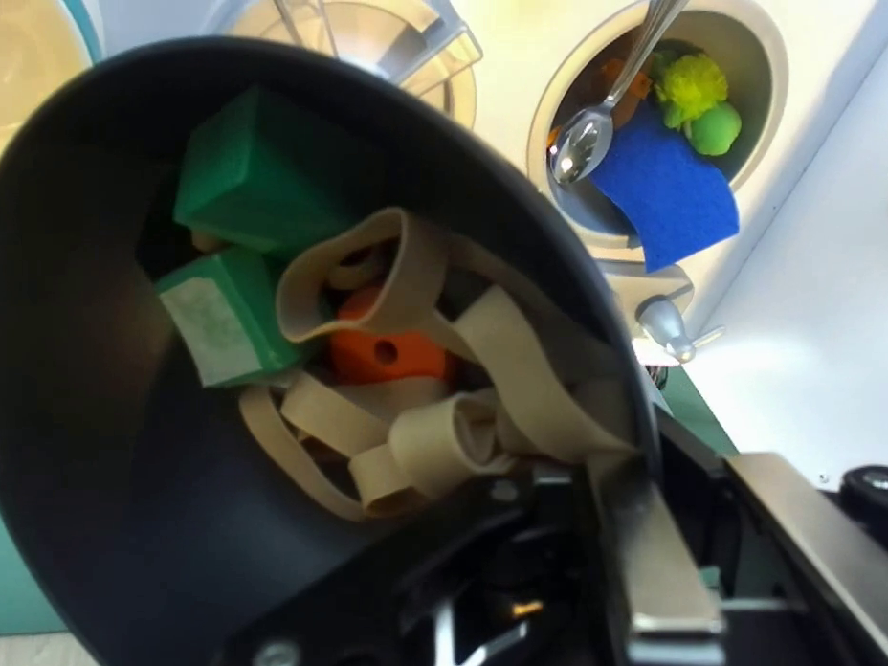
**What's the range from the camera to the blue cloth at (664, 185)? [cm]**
44.2 centimetres

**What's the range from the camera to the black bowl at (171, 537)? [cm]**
20.2 centimetres

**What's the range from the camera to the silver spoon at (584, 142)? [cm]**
42.2 centimetres

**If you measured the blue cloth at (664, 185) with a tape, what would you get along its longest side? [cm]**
9.2 centimetres

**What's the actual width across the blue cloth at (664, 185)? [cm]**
6.0 centimetres

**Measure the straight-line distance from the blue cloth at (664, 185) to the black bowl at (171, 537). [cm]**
34.9 centimetres

